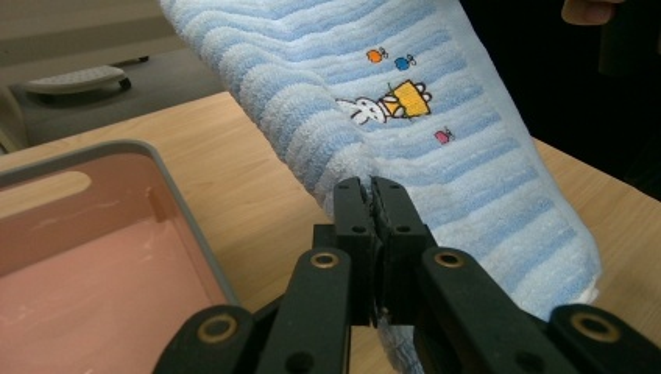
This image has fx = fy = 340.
Question: How long would a straight line from pixel (x=35, y=254) to pixel (x=64, y=19) be, in m? Round it. Return JSON.
Answer: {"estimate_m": 1.16}

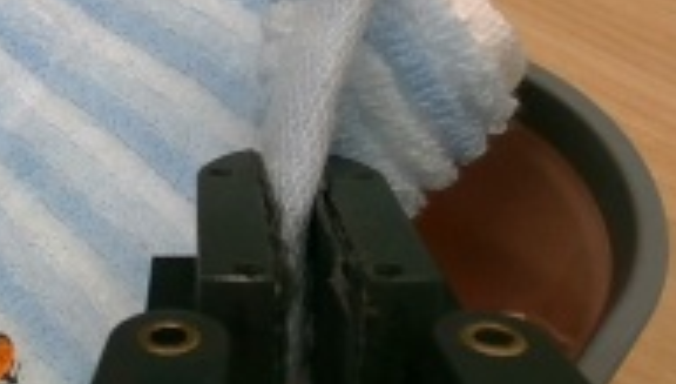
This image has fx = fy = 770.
Question: How long would a straight line from pixel (x=114, y=153) to pixel (x=515, y=22) be, in m? Round it. Return JSON.
Answer: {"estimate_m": 0.19}

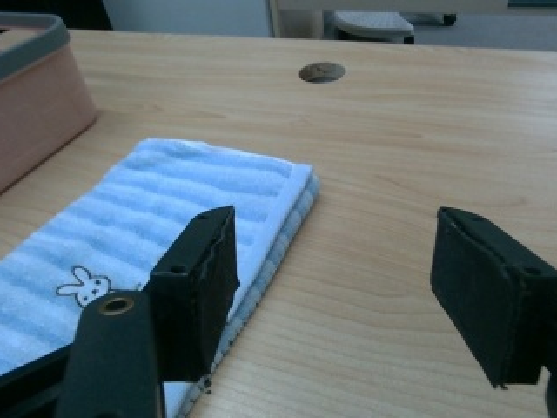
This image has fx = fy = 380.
Question: How long would a straight line from pixel (x=51, y=91) to pixel (x=418, y=380) be, in m? Round it. Return JSON.
Answer: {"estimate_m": 0.35}

